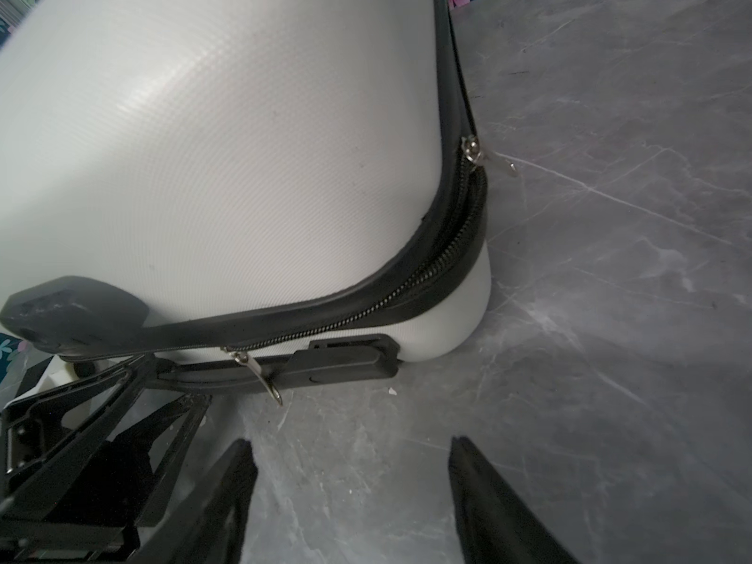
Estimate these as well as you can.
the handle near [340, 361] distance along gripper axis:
2.1 in
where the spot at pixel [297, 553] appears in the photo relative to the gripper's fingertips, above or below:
below
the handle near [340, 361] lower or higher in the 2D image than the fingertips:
higher
